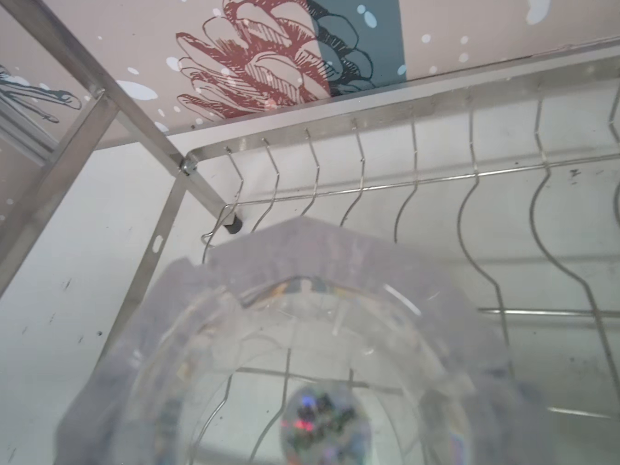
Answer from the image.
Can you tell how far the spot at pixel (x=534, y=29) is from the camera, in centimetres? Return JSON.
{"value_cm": 29.2}

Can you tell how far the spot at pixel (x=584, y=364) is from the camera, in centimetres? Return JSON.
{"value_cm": 16.5}

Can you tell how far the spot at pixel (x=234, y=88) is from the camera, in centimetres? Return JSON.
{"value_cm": 40.4}

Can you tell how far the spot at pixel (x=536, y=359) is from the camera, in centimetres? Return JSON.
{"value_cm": 17.3}

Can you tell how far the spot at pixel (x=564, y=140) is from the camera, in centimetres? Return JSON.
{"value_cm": 23.0}

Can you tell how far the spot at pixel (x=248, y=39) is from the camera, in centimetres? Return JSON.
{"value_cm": 35.2}

